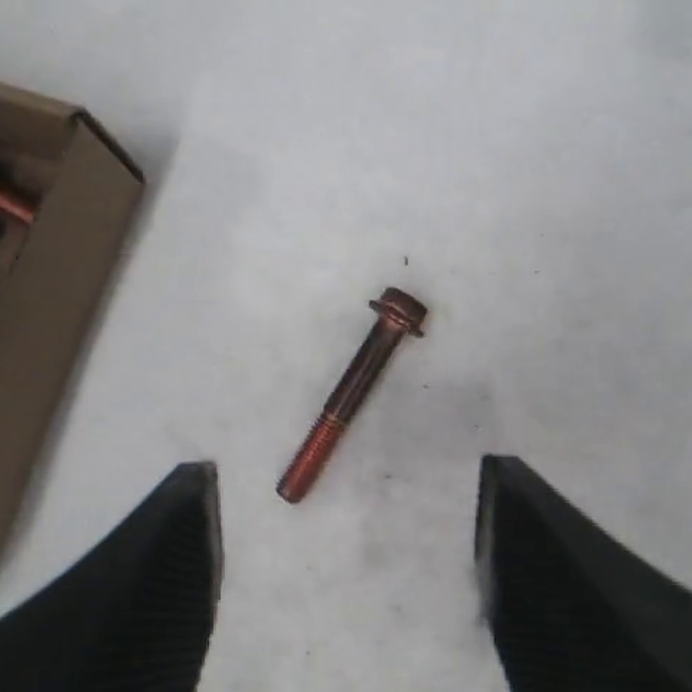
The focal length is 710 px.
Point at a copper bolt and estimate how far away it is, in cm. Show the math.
Pixel: (352, 397)
Endpoints: (308, 492), (408, 294)
Apparent size = √((408 - 308)² + (492 - 294)²) = 222 px
True size ≈ 7.2 cm
Depth = focal length × true size / apparent size = 710 × 7.2 / 222 = 23.0 cm
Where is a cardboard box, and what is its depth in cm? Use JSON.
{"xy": [9, 375], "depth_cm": 21.2}
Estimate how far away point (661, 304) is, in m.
0.24
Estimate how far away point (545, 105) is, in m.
0.26
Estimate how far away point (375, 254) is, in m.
0.25
